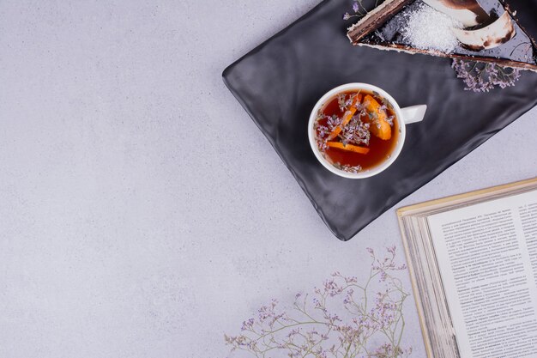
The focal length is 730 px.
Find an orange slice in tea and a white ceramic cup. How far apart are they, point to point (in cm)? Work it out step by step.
Orange slice in tea: at (377, 118), depth ≈ 65.8 cm
White ceramic cup: at (399, 114), depth ≈ 65.4 cm
Difference across the image ≈ 1.9 cm
Depth difference = 65.8 − 65.4 = 0.4 cm
Straight-line distance = √(difference across the image² + depth difference²) = √(1.9² + 0.4²) = 1.9 cm
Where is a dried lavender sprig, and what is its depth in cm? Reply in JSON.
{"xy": [485, 75], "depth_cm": 68.6}
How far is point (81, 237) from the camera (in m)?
0.734
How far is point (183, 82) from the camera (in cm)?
72.1
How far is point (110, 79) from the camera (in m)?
0.720
